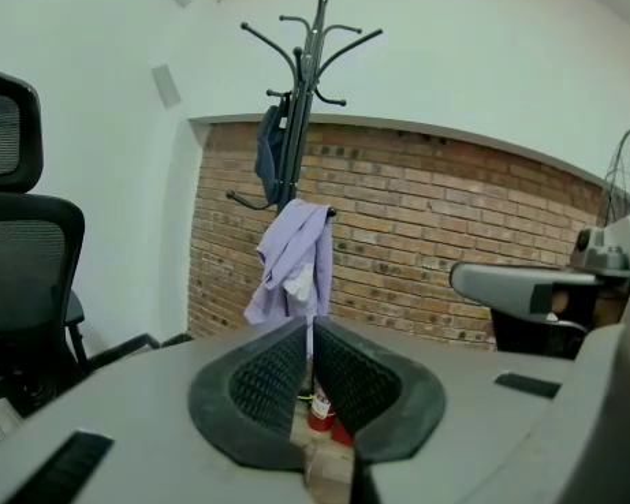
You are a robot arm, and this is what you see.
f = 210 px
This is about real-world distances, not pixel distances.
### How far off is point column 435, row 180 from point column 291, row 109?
As the crow flies, point column 291, row 109 to point column 435, row 180 is 64.7 centimetres.

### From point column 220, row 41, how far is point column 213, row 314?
Point column 220, row 41 and point column 213, row 314 are 158.0 centimetres apart.

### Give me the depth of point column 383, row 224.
The camera sees point column 383, row 224 at a depth of 83.3 centimetres.

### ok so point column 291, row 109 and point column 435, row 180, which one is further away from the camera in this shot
Between point column 291, row 109 and point column 435, row 180, the one lying at greater depth is point column 435, row 180.

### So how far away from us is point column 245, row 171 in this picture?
The photo places point column 245, row 171 at a depth of 94.8 centimetres.

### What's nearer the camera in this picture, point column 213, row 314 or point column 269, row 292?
In the depth comparison of point column 213, row 314 and point column 269, row 292, the closer one is point column 269, row 292.

